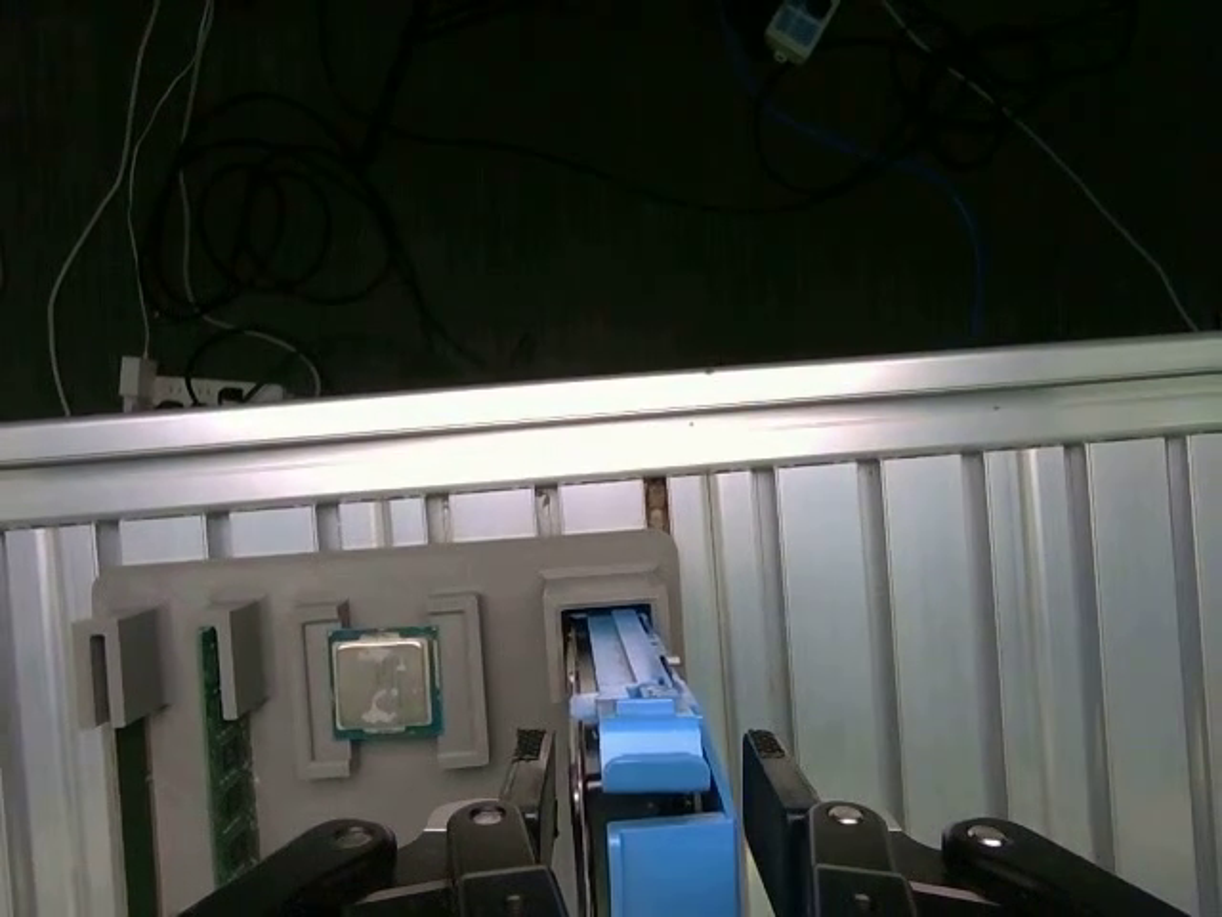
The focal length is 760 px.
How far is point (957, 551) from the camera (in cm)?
28.2
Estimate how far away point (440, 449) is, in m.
0.28
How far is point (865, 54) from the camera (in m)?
1.12
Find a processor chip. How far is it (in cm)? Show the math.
Position in the image: (384, 669)
Opposite edges: (382, 629), (387, 736)
Size in the image = sqrt((387 - 382)^2 + (736 - 629)^2) = 107 px
Physical size: about 3.7 cm
Distance = focal length * physical size / size in the image = 760 * 3.7 / 107 = 26.3 cm
